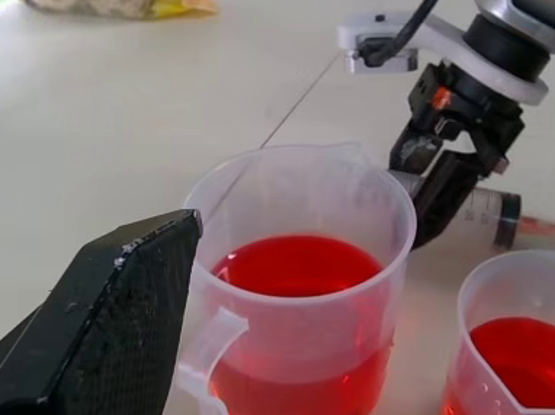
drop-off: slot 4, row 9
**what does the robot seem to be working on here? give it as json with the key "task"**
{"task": "handling liquid with a syringe and plastic cups"}

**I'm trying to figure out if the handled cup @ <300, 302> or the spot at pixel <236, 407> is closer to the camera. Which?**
handled cup @ <300, 302>

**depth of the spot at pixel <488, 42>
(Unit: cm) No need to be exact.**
26

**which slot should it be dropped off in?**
slot 4

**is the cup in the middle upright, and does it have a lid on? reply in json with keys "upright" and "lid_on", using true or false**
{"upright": true, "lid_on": false}

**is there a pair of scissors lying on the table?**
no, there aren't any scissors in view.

